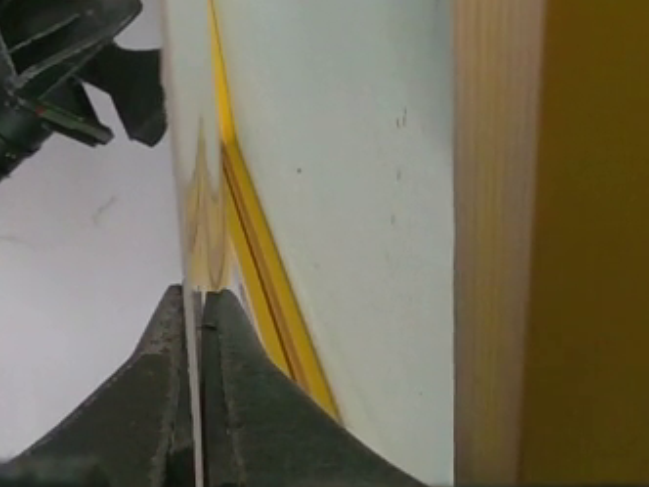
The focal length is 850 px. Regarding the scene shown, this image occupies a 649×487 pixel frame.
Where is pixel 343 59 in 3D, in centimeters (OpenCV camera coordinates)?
(0.4, -4.1, 19.0)

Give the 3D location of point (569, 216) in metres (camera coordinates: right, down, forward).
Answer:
(0.020, -0.002, 0.073)

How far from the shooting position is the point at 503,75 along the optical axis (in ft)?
0.242

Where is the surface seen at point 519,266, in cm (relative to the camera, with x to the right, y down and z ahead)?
(1.7, 0.2, 7.8)

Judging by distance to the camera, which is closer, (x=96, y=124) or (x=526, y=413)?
(x=526, y=413)

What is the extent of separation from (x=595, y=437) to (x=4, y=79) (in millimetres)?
435

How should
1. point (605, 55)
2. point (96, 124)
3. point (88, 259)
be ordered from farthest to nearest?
1. point (88, 259)
2. point (96, 124)
3. point (605, 55)

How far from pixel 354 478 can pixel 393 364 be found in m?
0.137

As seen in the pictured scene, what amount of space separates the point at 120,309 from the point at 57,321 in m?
0.064

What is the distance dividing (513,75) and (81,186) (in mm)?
725

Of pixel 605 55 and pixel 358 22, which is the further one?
pixel 358 22

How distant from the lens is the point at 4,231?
761 mm

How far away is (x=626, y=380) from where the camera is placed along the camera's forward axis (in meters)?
0.080

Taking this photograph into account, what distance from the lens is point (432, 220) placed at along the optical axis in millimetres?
156

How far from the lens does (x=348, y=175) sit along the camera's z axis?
213 mm

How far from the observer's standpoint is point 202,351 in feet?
0.359

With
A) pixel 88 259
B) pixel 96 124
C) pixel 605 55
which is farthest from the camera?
pixel 88 259

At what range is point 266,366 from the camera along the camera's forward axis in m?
0.105

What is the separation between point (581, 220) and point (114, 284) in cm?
78.8

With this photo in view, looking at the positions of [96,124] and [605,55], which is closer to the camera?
[605,55]

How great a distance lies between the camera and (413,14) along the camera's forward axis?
13.8 centimetres

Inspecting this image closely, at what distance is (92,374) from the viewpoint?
881 mm
